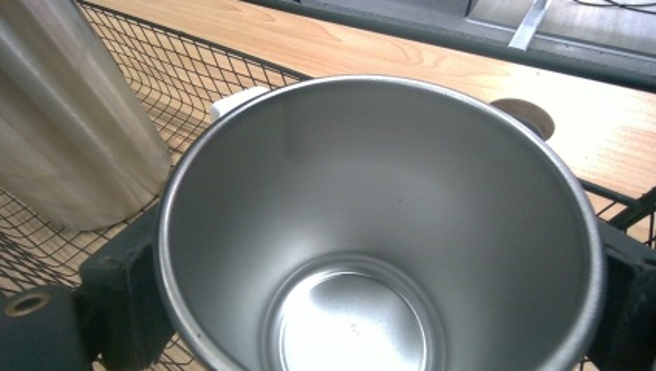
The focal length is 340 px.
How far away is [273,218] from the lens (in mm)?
100

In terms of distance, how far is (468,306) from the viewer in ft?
0.30

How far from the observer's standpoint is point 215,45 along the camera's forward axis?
19.5 centimetres

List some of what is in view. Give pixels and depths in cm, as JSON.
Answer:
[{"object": "steel cup", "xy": [372, 192], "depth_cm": 10.4}]

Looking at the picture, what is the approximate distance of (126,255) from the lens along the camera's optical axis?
6.1 centimetres

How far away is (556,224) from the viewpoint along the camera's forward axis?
71mm

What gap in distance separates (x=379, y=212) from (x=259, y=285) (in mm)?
43

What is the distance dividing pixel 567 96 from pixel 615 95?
0.118ft

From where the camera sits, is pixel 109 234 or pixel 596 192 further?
pixel 109 234

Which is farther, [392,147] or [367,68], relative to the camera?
[367,68]

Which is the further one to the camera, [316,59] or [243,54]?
[316,59]

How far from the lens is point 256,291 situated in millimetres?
99

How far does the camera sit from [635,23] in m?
1.46

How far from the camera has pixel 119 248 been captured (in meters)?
0.06

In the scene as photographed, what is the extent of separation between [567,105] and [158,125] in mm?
322

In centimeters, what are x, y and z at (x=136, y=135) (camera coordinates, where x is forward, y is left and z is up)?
(20.7, 11.8, 3.1)

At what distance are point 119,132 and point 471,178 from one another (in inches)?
7.57

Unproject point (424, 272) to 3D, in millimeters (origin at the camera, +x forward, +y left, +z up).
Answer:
(105, -30, -27)
